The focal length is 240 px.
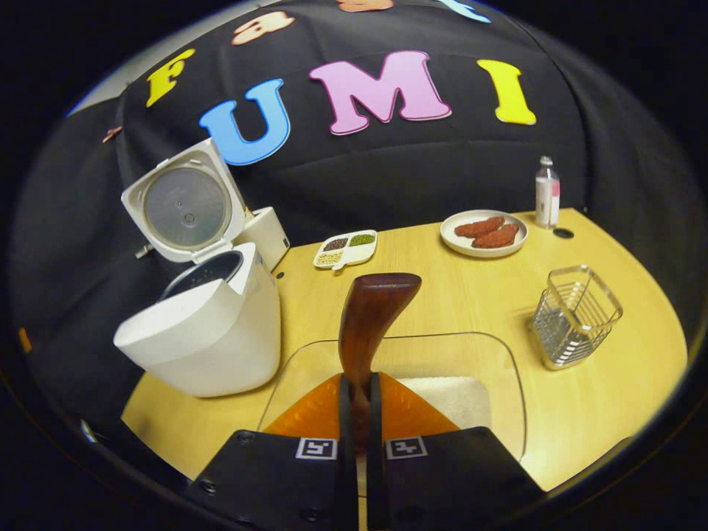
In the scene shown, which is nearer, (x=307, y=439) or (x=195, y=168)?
(x=307, y=439)

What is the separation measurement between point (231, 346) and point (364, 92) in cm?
72.9

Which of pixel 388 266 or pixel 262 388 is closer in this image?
pixel 262 388

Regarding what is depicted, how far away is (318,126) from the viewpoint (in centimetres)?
57.4

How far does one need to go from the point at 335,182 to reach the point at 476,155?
0.44 metres

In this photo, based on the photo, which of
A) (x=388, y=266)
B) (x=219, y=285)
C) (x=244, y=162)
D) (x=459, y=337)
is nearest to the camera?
(x=219, y=285)

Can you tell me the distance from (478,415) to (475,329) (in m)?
0.14

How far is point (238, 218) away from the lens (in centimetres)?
39.7

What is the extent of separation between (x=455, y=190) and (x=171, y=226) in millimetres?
742

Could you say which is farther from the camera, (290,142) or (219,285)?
(290,142)

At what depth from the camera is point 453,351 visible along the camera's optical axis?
0.859 ft

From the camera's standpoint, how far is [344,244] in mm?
614

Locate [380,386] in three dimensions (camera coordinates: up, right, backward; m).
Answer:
(-0.075, 0.014, -0.114)

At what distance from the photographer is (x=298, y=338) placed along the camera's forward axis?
371 mm

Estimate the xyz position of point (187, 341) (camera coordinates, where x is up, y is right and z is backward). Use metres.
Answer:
(-0.088, -0.172, -0.187)

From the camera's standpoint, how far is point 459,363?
0.795 feet

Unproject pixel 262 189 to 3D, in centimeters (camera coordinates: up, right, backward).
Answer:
(28.3, -29.9, -69.6)

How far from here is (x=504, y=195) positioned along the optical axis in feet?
2.02

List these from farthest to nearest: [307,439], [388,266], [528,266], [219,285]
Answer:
[388,266]
[528,266]
[219,285]
[307,439]

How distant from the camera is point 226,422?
0.23 meters

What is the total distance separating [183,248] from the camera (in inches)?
15.51

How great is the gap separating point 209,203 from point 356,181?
0.43 meters

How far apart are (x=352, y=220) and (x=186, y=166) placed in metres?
0.53
